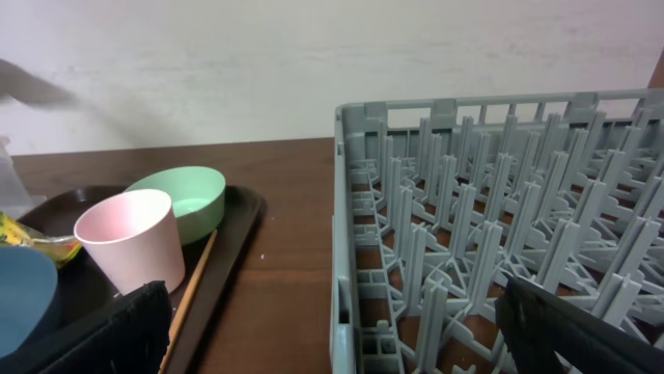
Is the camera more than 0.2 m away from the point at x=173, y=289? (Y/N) Y
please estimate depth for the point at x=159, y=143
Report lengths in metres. 0.632 m
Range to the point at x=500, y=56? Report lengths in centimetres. 55.5 cm
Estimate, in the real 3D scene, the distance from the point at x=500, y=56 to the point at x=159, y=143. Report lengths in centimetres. 62.5 cm
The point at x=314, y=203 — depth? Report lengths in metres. 0.437 m
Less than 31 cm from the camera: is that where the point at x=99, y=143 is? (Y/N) N
